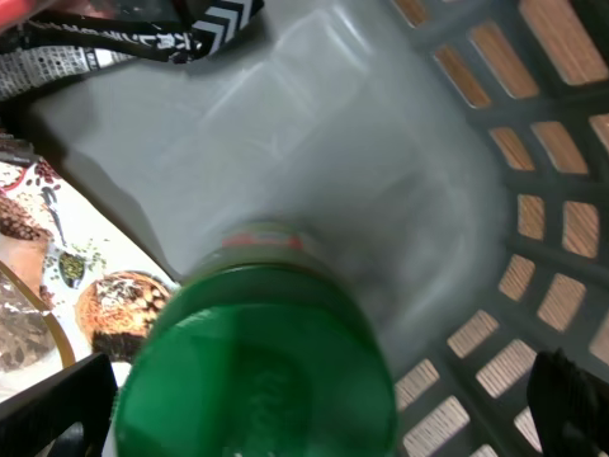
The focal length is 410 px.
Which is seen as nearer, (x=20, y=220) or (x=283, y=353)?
(x=283, y=353)

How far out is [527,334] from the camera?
144 mm

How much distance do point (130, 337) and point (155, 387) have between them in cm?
8.8

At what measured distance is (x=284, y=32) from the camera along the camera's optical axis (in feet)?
0.512

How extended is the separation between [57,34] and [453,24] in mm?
125

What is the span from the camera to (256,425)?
0.245ft

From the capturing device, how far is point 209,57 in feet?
0.513

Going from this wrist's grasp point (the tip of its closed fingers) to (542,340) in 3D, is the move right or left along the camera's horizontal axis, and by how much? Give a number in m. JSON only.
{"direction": "right", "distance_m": 0.079}

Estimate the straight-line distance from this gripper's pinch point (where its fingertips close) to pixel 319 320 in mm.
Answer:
26

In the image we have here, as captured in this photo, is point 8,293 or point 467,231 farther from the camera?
point 467,231

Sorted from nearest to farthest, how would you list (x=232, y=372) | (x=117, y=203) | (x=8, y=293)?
(x=232, y=372) → (x=8, y=293) → (x=117, y=203)

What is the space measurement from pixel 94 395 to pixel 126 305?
69 millimetres

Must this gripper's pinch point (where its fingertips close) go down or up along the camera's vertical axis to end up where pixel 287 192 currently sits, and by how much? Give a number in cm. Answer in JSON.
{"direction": "up", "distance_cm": 4.9}

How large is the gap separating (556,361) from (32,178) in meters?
0.166

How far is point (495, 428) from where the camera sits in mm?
130

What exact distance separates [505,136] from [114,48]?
5.42 inches

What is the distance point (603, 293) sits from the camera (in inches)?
4.88

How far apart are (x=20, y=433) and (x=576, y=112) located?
5.53 inches

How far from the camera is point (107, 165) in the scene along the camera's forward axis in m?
0.160

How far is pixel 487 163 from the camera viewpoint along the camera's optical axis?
15.9 cm

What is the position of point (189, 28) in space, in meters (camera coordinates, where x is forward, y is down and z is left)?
(0.141, -0.068, 0.039)

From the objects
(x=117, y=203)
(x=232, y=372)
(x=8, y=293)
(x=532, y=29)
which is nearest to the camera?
(x=232, y=372)

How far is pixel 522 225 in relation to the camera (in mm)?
158

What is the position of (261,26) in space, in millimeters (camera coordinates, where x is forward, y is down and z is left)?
(154, -76, 16)

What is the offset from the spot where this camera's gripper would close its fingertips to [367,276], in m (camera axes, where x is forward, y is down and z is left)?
(0.082, -0.013, -0.024)

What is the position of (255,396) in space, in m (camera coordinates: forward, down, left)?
(0.075, 0.030, 0.009)
